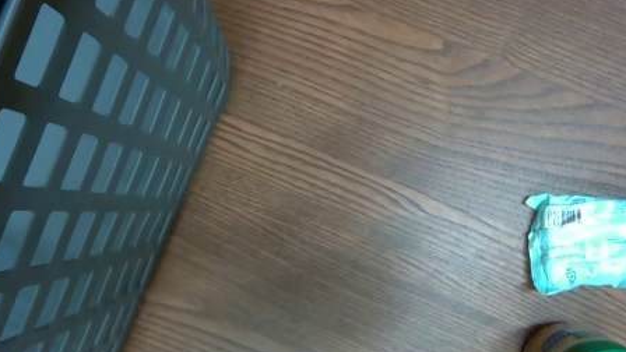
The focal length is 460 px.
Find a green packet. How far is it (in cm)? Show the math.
Pixel: (605, 242)
Edge pixels: (611, 286), (615, 199)
Size in pixels = √((615 - 611)² + (286 - 199)²) = 87 px
Physical size ≈ 6.6 cm
Distance from the camera = focal length · physical size / size in pixels = 460 · 6.6 / 87 = 34.9 cm
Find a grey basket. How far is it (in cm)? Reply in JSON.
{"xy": [37, 201], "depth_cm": 17.9}
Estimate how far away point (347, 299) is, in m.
0.383
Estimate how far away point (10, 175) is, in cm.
15.9
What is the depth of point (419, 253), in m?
0.377
